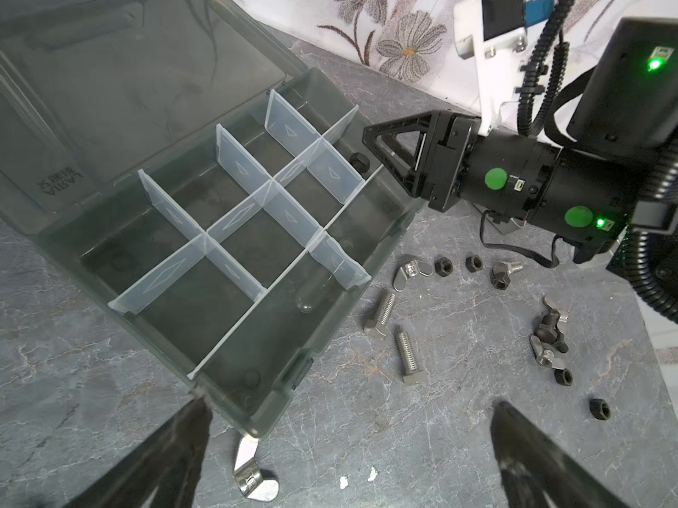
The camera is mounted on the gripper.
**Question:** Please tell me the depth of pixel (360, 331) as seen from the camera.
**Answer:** 30.6 cm

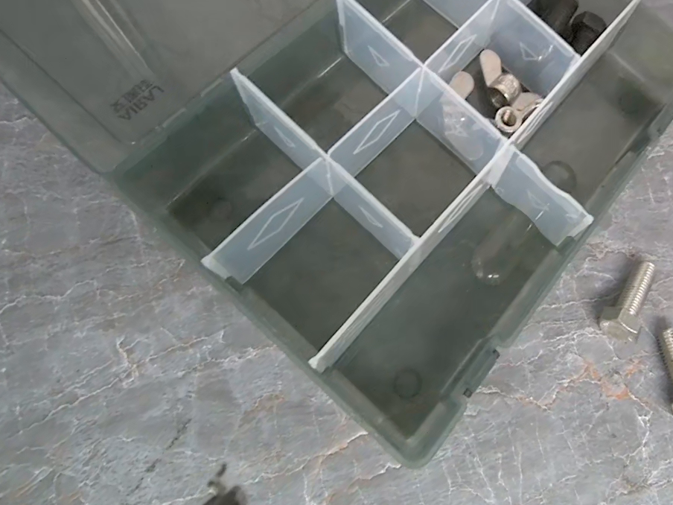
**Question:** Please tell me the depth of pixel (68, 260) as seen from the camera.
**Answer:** 32.3 cm

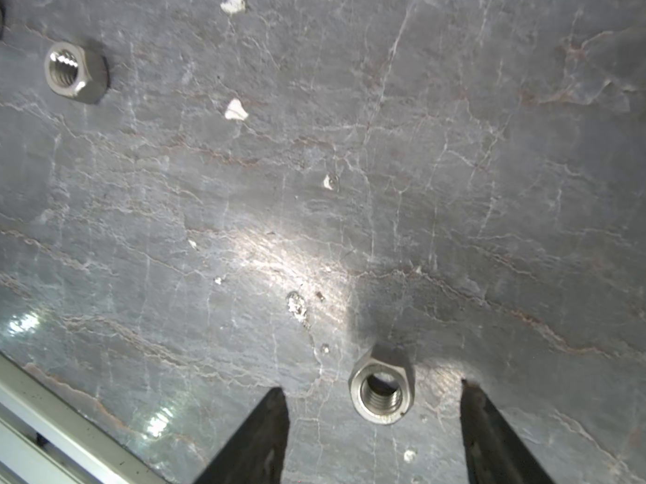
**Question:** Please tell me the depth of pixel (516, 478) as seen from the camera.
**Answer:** 5.9 cm

